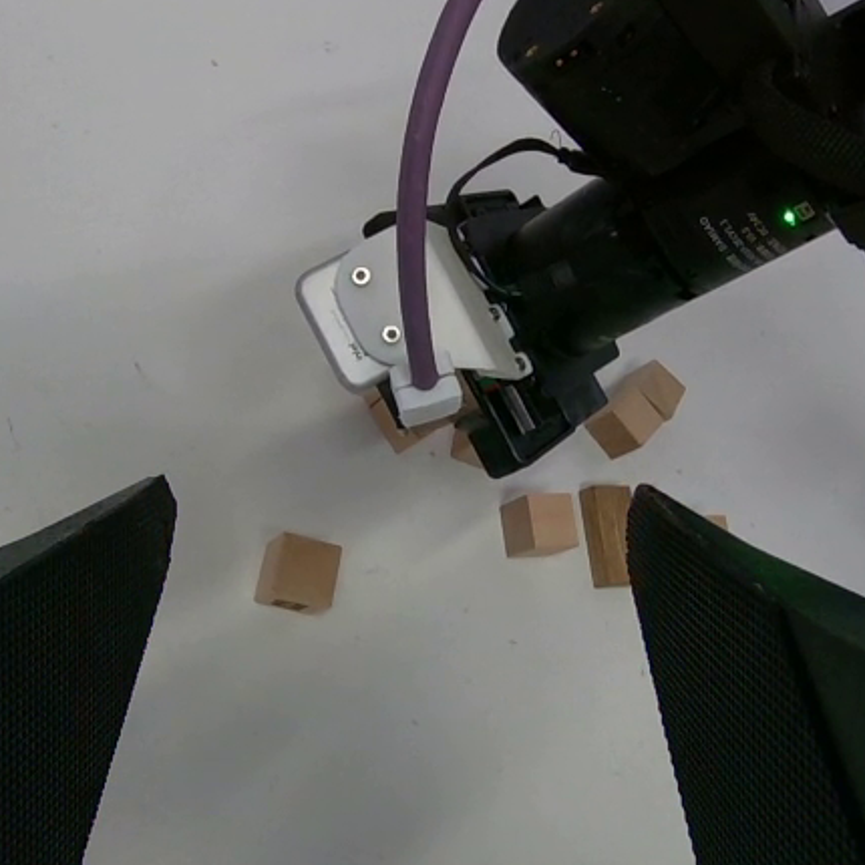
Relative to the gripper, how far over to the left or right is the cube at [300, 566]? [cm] 5.3 to the left
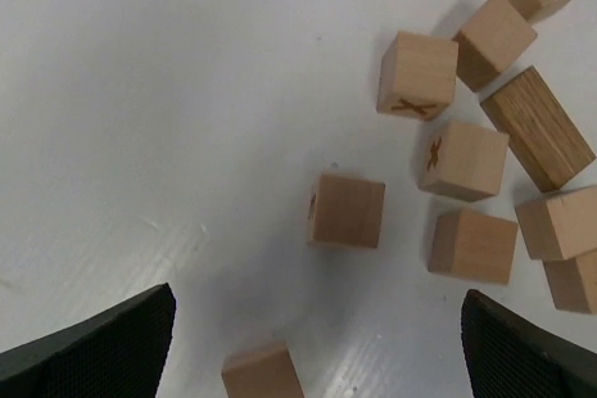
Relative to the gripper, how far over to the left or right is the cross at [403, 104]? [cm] 3.7 to the right
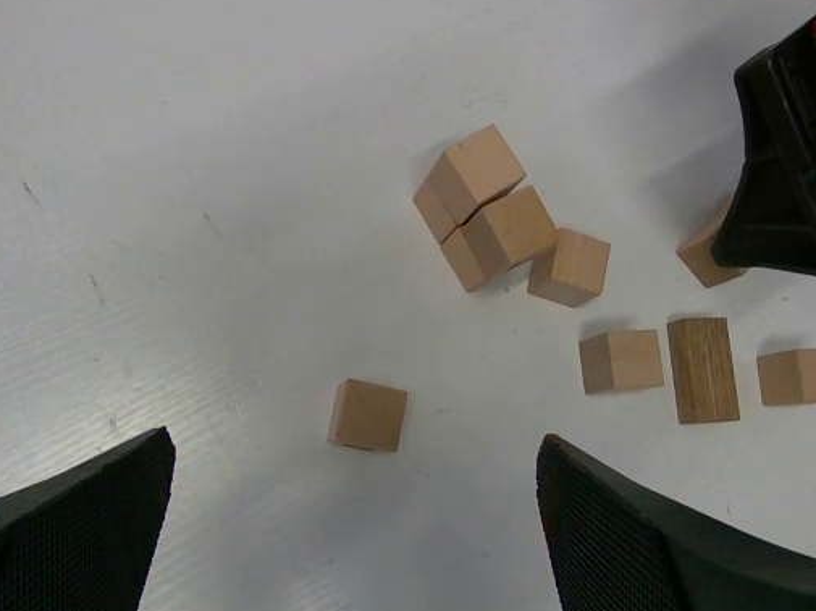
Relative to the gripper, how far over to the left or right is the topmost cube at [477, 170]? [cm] 5.0 to the right
